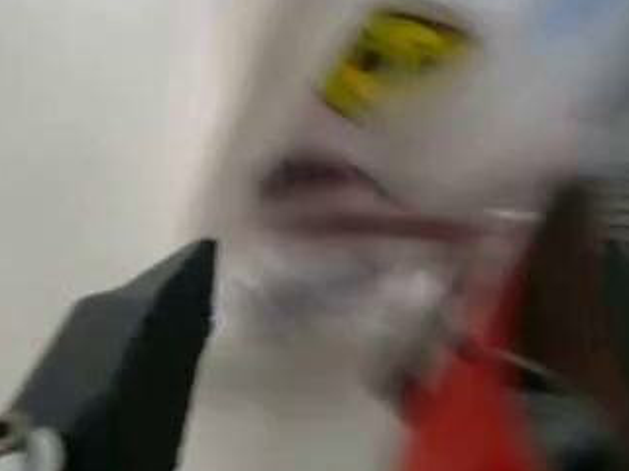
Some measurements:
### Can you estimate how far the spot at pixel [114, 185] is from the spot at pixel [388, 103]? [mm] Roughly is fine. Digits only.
181

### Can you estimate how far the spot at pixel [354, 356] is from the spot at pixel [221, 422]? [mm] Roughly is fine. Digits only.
114

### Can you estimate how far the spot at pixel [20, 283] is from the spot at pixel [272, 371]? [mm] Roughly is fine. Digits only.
168

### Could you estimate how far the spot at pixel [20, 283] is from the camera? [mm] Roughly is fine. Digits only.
413

